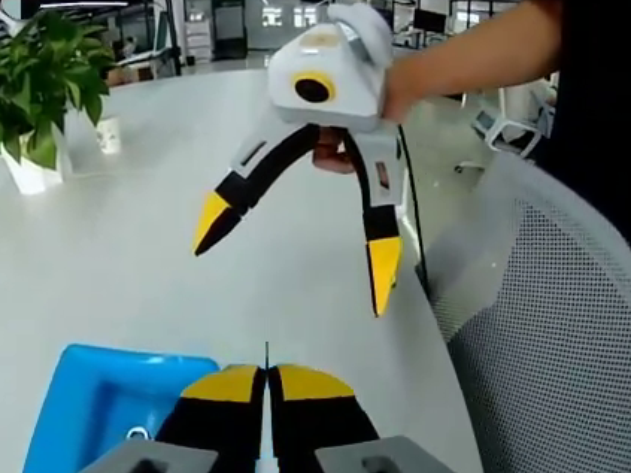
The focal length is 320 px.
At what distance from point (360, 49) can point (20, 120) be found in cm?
51.6

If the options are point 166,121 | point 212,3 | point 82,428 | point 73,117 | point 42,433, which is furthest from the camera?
point 212,3

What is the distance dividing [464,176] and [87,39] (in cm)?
246.5

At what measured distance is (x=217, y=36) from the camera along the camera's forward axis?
4772 millimetres

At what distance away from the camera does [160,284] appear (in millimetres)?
295

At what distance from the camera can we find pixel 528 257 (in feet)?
0.78

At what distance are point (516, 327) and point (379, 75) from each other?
0.24 m

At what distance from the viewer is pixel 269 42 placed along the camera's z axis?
496.5 centimetres

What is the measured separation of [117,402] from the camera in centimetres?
18.5

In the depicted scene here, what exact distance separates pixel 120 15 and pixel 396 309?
6.28 m

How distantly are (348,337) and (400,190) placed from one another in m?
0.13

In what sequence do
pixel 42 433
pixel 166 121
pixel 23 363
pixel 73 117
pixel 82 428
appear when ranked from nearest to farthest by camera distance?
pixel 42 433 < pixel 82 428 < pixel 23 363 < pixel 166 121 < pixel 73 117

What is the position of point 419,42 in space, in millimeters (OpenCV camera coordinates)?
(1868, -3128, 4296)

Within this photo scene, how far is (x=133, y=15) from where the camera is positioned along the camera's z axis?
12.545ft

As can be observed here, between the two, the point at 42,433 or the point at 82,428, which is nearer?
the point at 42,433

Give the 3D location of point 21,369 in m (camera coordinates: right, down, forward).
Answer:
(-0.267, 0.134, 0.178)

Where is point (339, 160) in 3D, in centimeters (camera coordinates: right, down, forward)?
(2.2, -6.5, 26.7)

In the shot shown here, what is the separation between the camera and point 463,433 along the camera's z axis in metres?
0.19

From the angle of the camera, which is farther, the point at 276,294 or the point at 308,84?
the point at 276,294

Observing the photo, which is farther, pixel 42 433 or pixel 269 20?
pixel 269 20

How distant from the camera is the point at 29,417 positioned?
0.481 ft

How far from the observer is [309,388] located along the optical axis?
0.299 feet

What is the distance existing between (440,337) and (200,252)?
0.23 meters
